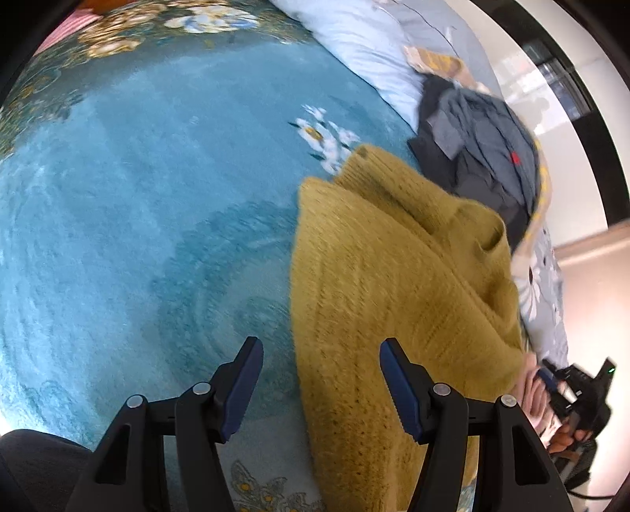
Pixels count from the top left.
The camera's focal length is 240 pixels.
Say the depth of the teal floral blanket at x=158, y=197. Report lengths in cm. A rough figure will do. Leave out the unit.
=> 16
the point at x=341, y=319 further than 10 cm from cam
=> yep
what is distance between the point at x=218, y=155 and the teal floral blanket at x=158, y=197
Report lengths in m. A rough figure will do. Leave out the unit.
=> 0.07
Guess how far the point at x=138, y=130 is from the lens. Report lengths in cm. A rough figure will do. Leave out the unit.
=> 16
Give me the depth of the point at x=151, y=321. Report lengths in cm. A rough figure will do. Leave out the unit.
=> 15
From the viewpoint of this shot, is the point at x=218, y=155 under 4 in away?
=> nope
